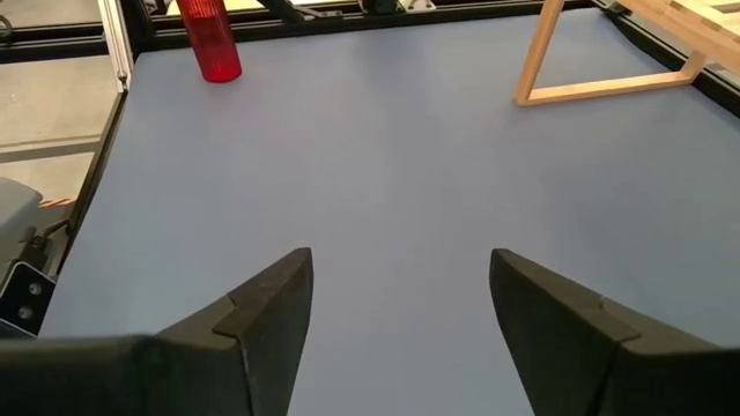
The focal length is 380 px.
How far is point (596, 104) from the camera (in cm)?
46.8
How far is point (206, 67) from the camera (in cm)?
47.4
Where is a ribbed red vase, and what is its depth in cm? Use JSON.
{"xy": [212, 47], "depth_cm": 45.7}
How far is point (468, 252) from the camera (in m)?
0.324
